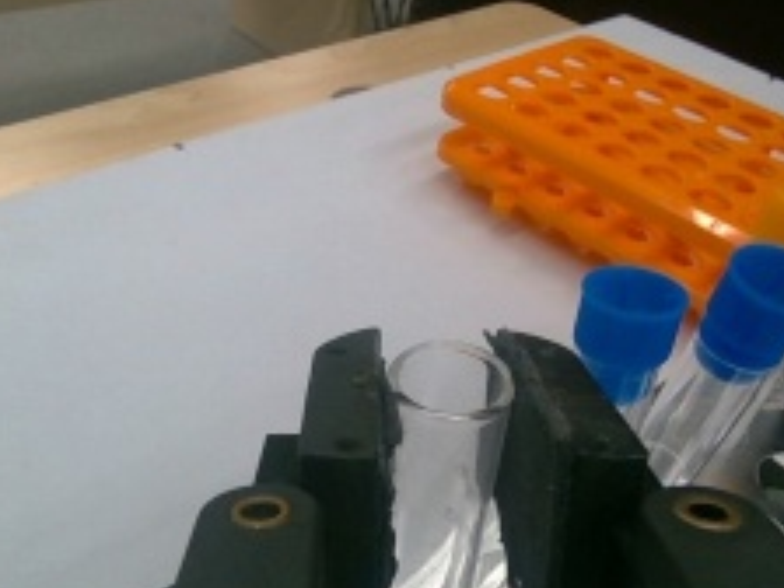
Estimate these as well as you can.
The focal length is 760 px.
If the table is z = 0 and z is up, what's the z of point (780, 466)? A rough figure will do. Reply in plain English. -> Measured up from the table, point (780, 466) is at 0.07 m.
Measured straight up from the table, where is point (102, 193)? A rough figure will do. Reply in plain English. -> Point (102, 193) is 0.00 m above the table.
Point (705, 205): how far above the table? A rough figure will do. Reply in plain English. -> Point (705, 205) is 0.04 m above the table.
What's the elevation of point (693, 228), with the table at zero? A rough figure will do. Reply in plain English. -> Point (693, 228) is 0.04 m above the table.
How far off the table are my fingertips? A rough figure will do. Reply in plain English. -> The tool tip's height over the table is 0.11 m.
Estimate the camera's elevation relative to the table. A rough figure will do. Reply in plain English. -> The camera is 0.19 m above the table.
